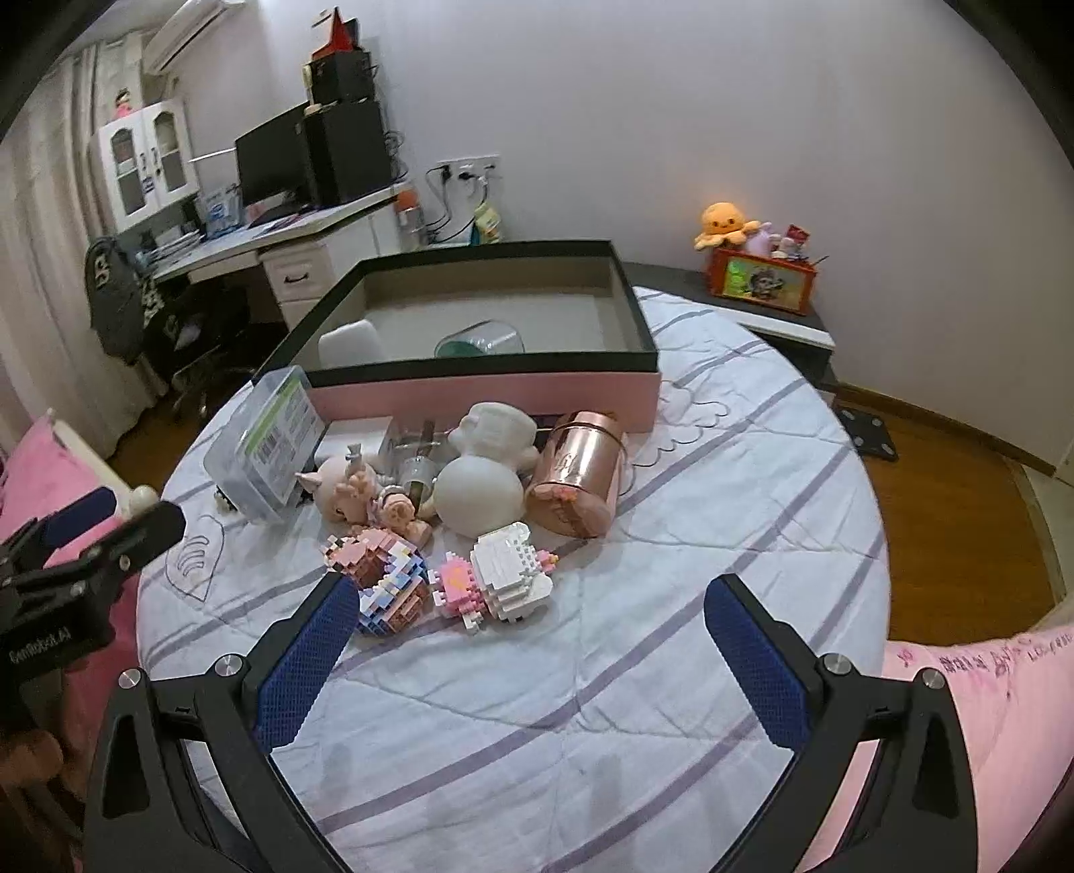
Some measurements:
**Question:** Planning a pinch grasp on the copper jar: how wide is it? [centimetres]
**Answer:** About 4 centimeters across.

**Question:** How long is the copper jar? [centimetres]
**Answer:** Estimated 7 centimeters.

